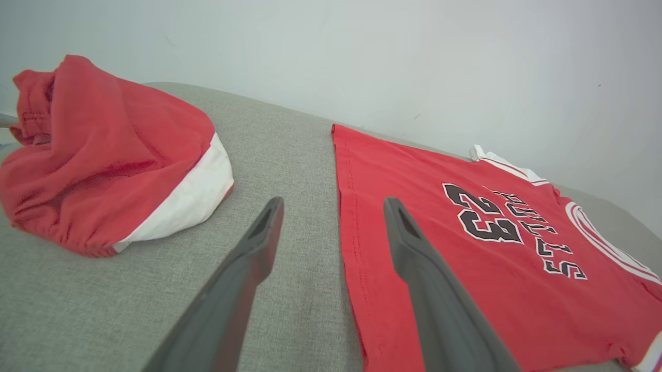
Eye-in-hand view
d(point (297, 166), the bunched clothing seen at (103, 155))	16 cm
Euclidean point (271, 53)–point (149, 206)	45 cm
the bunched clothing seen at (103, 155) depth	16 cm
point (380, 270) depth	20 cm
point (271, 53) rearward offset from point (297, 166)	24 cm
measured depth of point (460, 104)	57 cm
